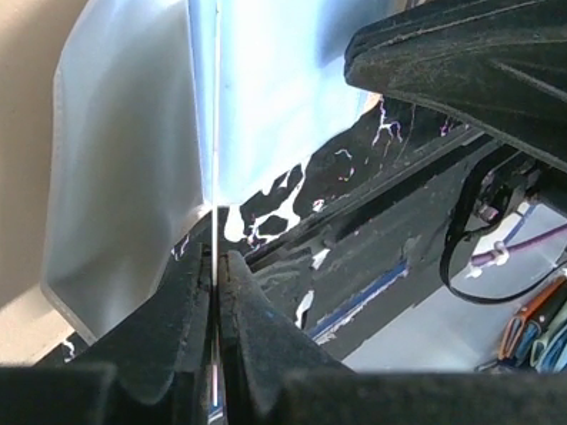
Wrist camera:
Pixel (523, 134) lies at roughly 7.1 inches from the camera.
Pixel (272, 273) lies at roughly 10.3 inches from the camera.
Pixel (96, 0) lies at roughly 4.7 inches from the camera.
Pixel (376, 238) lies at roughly 12.5 inches from the camera.
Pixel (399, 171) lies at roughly 11.4 inches from the camera.
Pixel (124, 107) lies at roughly 5.5 inches from the camera.
